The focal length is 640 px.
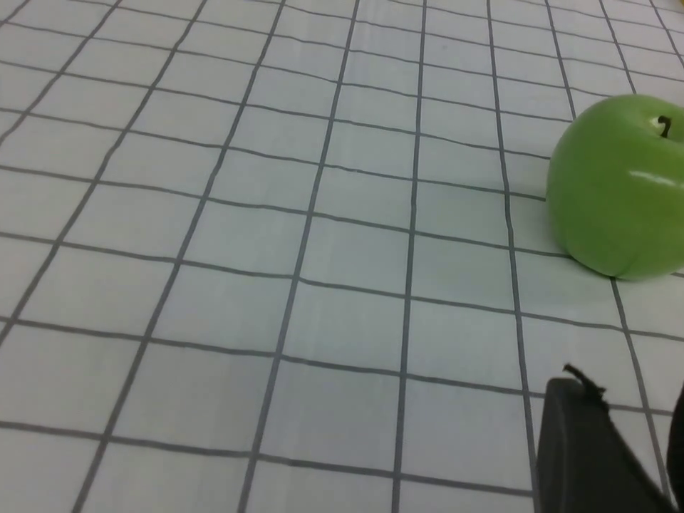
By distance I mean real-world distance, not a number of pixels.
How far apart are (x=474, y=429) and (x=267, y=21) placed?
0.31 meters

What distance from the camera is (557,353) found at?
25.8cm

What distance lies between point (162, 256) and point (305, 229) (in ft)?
0.21

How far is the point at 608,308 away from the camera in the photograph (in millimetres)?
279

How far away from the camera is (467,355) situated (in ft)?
0.83

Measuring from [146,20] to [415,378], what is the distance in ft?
0.97

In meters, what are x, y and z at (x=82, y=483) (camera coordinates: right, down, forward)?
(-0.079, 0.070, 0.203)

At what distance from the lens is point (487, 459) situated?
0.22 meters

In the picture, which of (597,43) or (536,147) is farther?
(597,43)

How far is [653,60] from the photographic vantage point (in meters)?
0.46

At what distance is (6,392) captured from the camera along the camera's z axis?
22.2cm

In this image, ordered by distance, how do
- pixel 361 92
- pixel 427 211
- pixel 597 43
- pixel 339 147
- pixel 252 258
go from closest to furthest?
pixel 252 258 → pixel 427 211 → pixel 339 147 → pixel 361 92 → pixel 597 43

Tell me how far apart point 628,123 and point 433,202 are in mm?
96

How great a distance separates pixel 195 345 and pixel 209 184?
95 millimetres

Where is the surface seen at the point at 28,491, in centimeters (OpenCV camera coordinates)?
(-9.4, 7.1, 20.0)

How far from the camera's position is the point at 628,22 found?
1.653ft

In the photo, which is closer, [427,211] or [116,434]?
[116,434]

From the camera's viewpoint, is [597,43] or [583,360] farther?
[597,43]

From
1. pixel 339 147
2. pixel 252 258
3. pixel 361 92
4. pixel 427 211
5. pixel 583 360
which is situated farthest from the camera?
pixel 361 92

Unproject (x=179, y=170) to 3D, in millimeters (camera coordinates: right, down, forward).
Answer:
(-77, -41, 314)

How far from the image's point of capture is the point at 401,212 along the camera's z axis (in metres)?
0.31

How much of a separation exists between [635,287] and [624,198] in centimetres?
5.5

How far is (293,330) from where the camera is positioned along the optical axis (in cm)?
25.3
